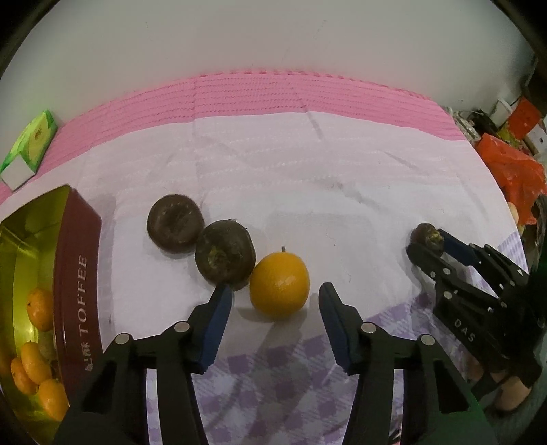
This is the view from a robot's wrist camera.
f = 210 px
how wide would u say the orange near (x=280, y=280) is
Answer in metres. -> The orange near (x=280, y=280): about 0.035 metres.
